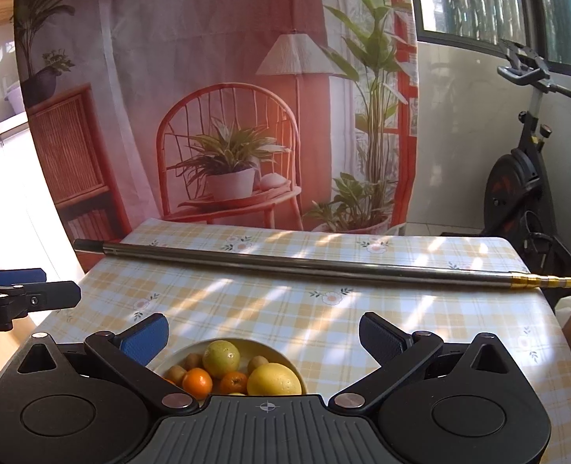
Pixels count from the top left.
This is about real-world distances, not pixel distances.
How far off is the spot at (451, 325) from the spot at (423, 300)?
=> 68 mm
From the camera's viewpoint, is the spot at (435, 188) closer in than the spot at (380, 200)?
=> No
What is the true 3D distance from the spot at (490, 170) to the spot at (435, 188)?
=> 350 mm
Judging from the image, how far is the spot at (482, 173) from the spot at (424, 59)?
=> 659 mm
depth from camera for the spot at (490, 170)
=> 1269 mm
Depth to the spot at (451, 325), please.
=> 373 mm
